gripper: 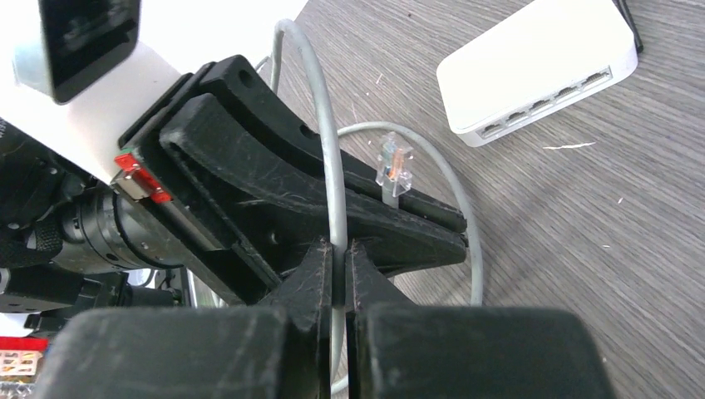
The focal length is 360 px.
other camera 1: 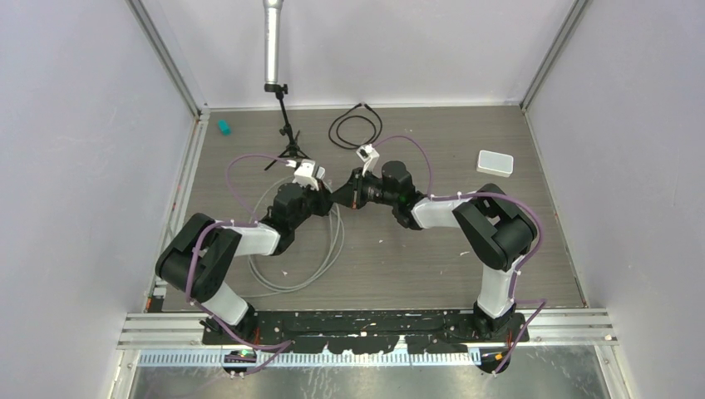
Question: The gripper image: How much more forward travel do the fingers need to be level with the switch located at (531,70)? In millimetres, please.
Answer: 113

